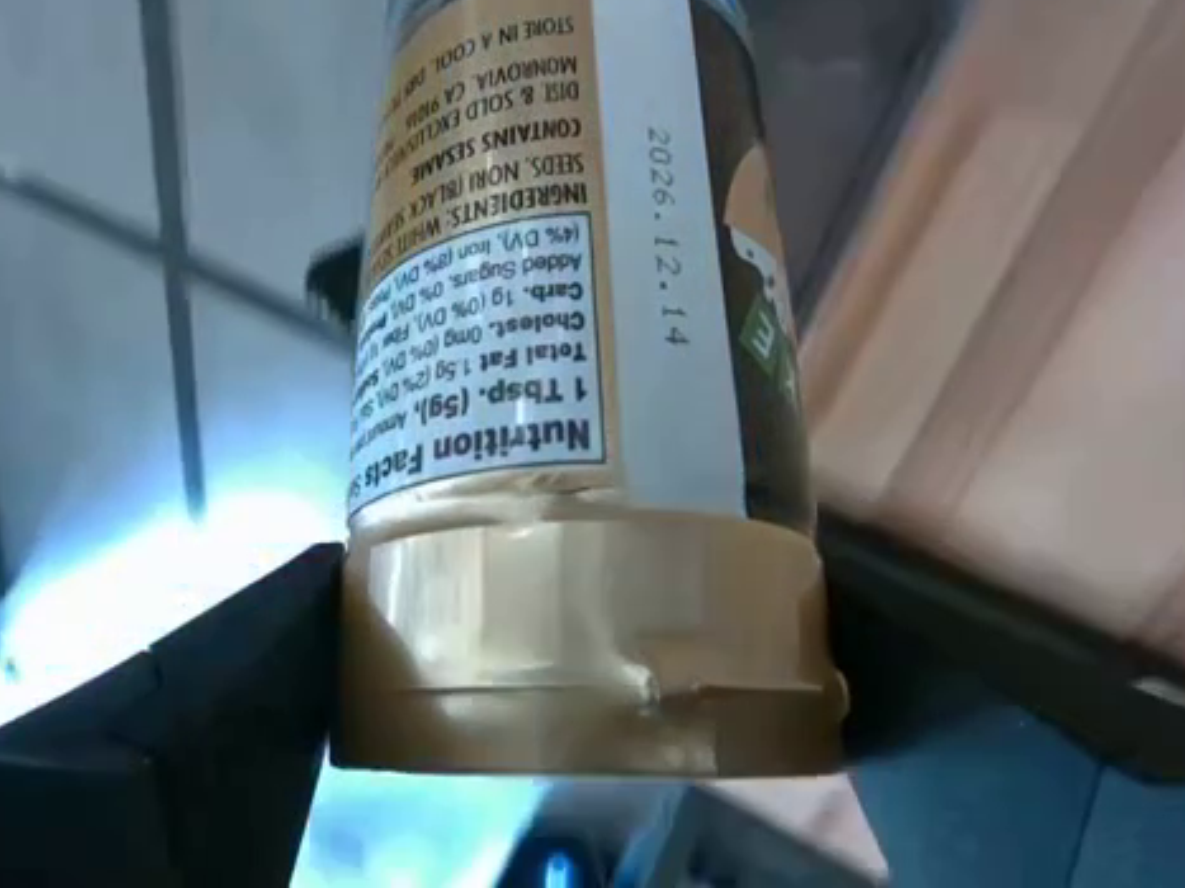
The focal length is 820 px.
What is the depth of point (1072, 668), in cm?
7.2
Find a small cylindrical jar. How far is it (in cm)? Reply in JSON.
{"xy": [584, 620], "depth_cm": 7.9}
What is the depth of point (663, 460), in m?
0.084
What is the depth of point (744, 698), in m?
0.079
